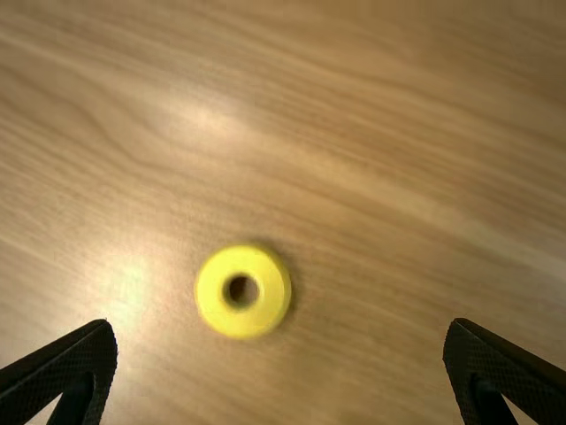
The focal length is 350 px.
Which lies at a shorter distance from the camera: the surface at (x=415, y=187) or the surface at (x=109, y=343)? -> The surface at (x=109, y=343)
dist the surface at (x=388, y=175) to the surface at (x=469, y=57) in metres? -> 0.09 m
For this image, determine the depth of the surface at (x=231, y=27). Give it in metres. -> 0.21 m
